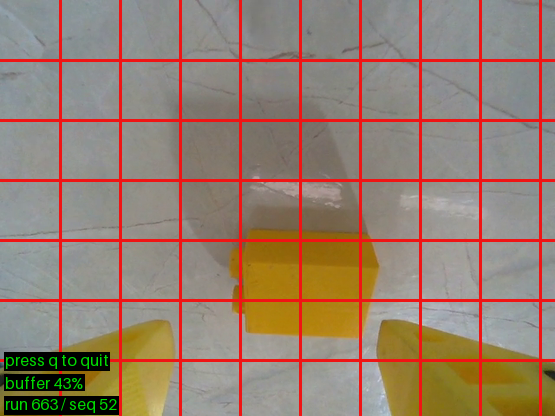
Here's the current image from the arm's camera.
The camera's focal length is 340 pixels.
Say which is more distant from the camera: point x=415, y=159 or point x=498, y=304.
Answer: point x=498, y=304
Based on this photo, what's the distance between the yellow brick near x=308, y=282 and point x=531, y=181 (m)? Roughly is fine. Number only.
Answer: 0.07
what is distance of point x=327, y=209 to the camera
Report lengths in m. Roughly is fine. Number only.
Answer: 0.10
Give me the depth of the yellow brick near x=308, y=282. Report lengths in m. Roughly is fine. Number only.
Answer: 0.10
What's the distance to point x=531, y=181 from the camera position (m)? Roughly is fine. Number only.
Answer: 0.09
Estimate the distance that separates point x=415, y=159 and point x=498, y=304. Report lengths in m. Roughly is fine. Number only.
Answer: 0.07
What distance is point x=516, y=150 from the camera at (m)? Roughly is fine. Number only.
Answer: 0.09
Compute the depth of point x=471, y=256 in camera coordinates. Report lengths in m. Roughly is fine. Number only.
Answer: 0.11
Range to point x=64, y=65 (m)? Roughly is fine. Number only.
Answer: 0.08
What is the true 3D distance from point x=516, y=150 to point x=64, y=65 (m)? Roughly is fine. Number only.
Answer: 0.12
